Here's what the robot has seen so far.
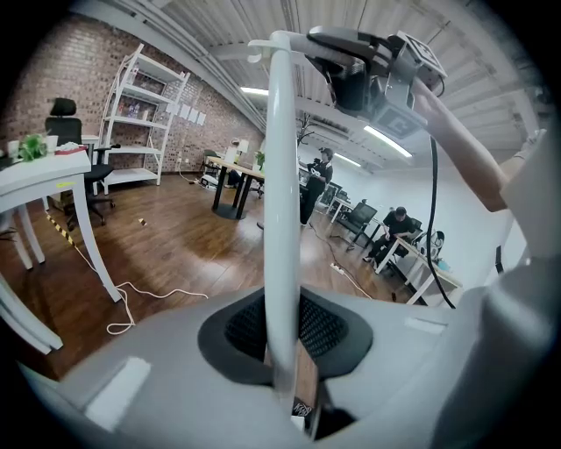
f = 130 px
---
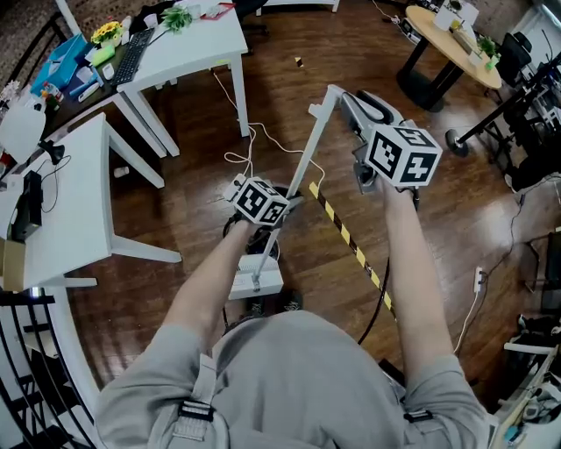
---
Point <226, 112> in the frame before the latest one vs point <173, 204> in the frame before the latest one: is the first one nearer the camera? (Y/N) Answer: N.
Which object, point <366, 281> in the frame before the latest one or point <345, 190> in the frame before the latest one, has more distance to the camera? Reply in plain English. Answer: Point <345, 190> in the frame before the latest one is deeper.
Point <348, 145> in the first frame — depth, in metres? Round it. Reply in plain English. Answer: 4.5 m from the camera.
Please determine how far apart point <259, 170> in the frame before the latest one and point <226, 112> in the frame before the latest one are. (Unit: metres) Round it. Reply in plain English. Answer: Around 3.2 m.
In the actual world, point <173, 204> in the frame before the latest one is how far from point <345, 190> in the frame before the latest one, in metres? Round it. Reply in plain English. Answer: Approximately 5.7 m.
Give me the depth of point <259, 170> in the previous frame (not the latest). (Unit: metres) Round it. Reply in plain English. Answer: Approximately 1.9 m.
